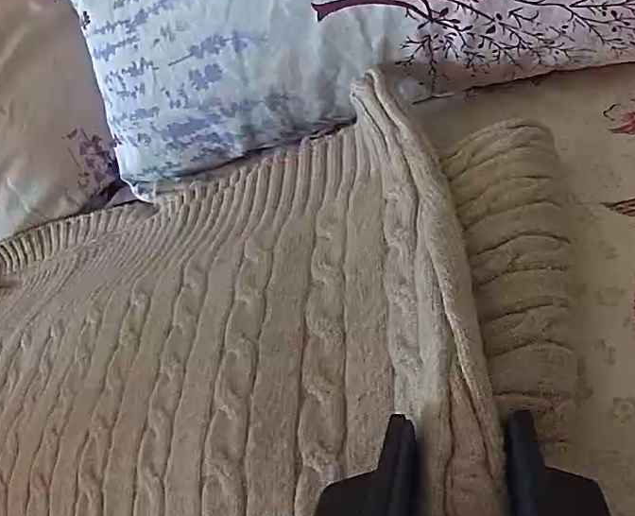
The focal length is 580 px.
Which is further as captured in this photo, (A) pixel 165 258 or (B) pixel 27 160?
(B) pixel 27 160

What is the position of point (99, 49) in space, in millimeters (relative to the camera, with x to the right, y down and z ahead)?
(-111, -100, 260)

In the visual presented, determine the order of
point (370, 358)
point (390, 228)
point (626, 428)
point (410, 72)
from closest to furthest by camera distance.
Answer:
point (626, 428)
point (370, 358)
point (390, 228)
point (410, 72)

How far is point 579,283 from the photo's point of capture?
0.507 ft

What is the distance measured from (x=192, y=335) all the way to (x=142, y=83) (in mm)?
133

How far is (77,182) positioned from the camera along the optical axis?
327 millimetres

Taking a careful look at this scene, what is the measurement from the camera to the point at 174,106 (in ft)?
0.833

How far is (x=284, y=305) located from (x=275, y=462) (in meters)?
0.051

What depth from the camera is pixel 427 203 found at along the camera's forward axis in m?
0.158

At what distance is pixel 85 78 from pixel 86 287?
122mm

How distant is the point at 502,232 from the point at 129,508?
0.132 meters

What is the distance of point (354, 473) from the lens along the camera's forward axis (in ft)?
0.416

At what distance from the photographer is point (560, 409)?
12.2 cm

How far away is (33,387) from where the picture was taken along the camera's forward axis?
0.714ft

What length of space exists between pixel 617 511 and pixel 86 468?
155mm

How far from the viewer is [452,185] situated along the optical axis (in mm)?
172

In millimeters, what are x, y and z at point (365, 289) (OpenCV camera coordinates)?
(13, 9, 162)

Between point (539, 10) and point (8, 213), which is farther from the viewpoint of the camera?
point (8, 213)

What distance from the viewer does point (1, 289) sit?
13.60 inches

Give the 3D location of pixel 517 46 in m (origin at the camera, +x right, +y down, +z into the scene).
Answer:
(0.070, -0.079, 0.195)

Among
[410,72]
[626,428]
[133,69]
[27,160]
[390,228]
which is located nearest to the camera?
[626,428]

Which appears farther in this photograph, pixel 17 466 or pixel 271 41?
pixel 271 41

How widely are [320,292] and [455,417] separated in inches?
2.64
